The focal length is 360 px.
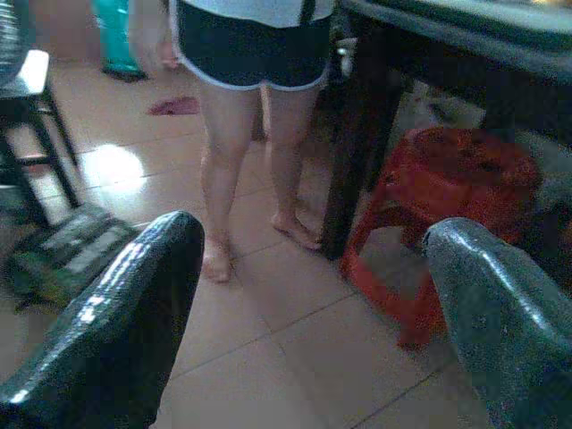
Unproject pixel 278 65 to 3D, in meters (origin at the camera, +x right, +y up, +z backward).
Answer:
(-0.014, 0.271, -0.682)

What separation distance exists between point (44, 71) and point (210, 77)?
0.485m

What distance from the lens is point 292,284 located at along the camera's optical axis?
987 millimetres

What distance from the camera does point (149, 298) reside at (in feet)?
0.224

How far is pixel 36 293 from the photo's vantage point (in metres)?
0.898

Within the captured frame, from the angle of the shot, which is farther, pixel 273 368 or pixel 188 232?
pixel 273 368

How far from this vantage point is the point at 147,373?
6.8cm

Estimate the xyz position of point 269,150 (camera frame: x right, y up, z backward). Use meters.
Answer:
(-0.043, 0.156, -0.959)

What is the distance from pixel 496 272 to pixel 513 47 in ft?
1.405

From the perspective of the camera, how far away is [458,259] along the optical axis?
0.084 m

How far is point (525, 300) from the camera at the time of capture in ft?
0.211

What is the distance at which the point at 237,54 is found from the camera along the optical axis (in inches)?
24.78

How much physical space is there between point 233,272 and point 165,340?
3.130 ft

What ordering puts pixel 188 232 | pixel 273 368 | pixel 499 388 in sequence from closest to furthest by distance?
pixel 499 388, pixel 188 232, pixel 273 368

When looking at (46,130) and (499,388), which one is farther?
(46,130)

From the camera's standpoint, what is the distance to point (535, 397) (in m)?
0.061

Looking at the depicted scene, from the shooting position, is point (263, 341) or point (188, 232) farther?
point (263, 341)

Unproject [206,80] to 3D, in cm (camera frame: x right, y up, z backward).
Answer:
(-14.6, 23.8, -67.0)

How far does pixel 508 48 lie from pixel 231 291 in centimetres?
79.1

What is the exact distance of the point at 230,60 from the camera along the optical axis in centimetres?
63.6

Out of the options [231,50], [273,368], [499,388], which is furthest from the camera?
[273,368]

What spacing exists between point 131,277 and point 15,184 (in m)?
1.015

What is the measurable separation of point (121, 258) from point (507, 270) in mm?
78
